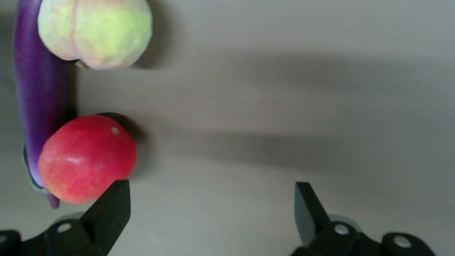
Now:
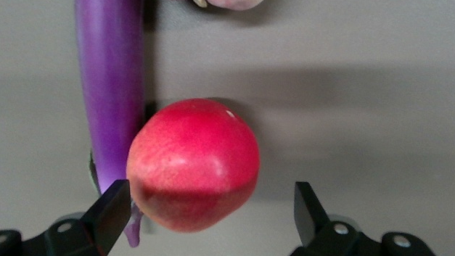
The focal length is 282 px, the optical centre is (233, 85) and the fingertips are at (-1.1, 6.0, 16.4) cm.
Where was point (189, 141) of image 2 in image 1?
[76, 148]
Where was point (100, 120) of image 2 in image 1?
[29, 124]
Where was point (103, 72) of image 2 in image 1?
[31, 94]
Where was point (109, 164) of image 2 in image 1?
[34, 152]
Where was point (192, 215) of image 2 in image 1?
[74, 192]
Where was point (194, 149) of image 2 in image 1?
[78, 153]
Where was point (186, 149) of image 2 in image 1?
[73, 152]
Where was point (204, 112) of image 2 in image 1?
[92, 129]
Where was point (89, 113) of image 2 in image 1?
[22, 118]
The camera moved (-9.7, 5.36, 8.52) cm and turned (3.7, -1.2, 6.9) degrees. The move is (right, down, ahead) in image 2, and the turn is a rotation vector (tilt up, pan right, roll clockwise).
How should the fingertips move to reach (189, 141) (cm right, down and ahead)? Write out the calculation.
Same point in image 1: (76, 148)
Lens distortion: small
With the camera's turn undone = (76, 148) rotated by (-3.7, 1.2, -6.9) degrees = (91, 185)
Disparity in x = 91 − 189 = -98 px
Pixels from centre = 91 − 233 = -142 px
Depth = (focal length × move right − pixels from centre × move ahead) ÷ disparity = (282 × (-9.7) − (-142) × 8.52) ÷ (-98) = (-2735.4 − (-1209.84)) ÷ (-98) = -1525.56 ÷ (-98) = 15.6 cm
Right of the camera = (x − centre x) × depth ÷ focal length = (189 − 233) × 15.6 ÷ 282 = -2.4 cm
Down from the camera = (y − centre y) × depth ÷ focal length = (141 − 85) × 15.6 ÷ 282 = 3.1 cm
From the fingertips = (right, down, depth) − fingertips = (-2.4, 3.1, 15.6) − (-1.1, 6.0, 16.4) = (-1.3, -2.9, -0.8) cm
Between the fingers? no
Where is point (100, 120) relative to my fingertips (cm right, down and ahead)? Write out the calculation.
Same point in image 1: (29, 124)
Lens distortion: small
With the camera's turn undone = (29, 124) rotated by (-3.7, 1.2, -6.9) degrees = (42, 166)
Disparity in x = 42 − 100 = -58 px
Pixels from centre = 42 − 233 = -191 px
Depth = (focal length × move right − pixels from centre × move ahead) ÷ disparity = (282 × (-9.7) − (-191) × 8.52) ÷ (-58) = (-2735.4 − (-1627.32)) ÷ (-58) = -1108.08 ÷ (-58) = 19.1 cm
Right of the camera = (x − centre x) × depth ÷ focal length = (100 − 233) × 19.1 ÷ 282 = -9.0 cm
Down from the camera = (y − centre y) × depth ÷ focal length = (120 − 85) × 19.1 ÷ 282 = 2.4 cm
From the fingertips = (right, down, depth) − fingertips = (-9.0, 2.4, 19.1) − (-1.1, 6.0, 16.4) = (-7.9, -3.6, 2.7) cm
Between the fingers? no
